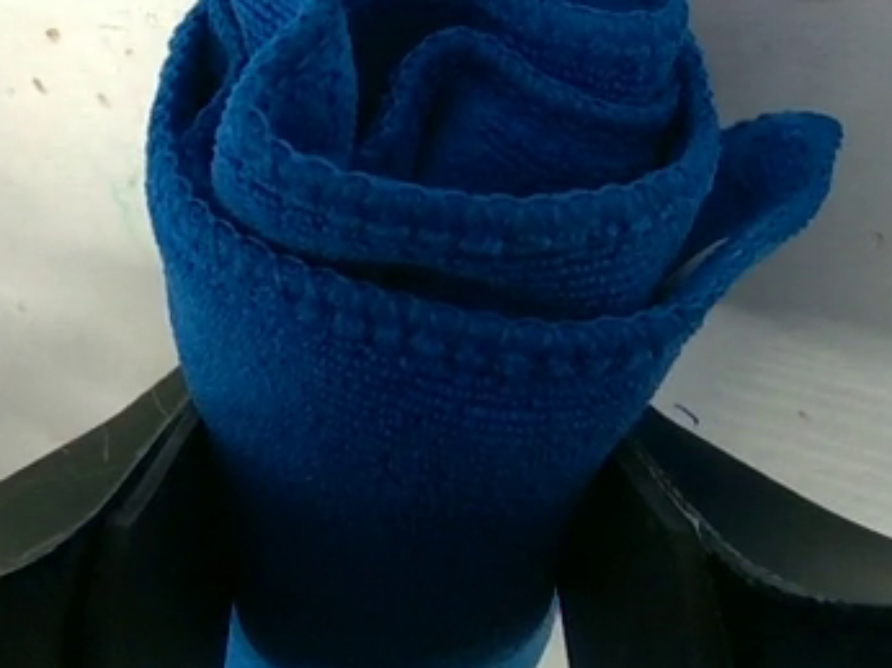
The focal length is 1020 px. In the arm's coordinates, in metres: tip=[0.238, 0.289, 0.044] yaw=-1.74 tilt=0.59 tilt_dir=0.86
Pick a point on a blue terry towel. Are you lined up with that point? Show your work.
Blue terry towel: at (455, 202)
Going straight down, the gripper lands at: (499, 242)
Offset right in the image ~ 0.026 m (measured parallel to the ground, though from here the point appears left of the landing spot)
Offset up in the image ~ 0.054 m
Image right, in the arm's axes = (cos(yaw), sin(yaw)) = (cos(-1.74), sin(-1.74)) = (-0.168, -0.986)
Image up, in the arm's axes = (-sin(yaw), cos(yaw)) = (0.986, -0.168)
Move = offset right * image right + offset up * image up = 0.026 * (-0.168, -0.986) + 0.054 * (0.986, -0.168) = (0.049, -0.035) m
Goal = tip + move = (0.238, 0.289) + (0.049, -0.035) = (0.287, 0.254) m
Length of the move = sqrt(0.049**2 + (-0.035)**2) = 0.060 m
Lined up (within 0.02 m)? 0.060 >= 0.02, so no
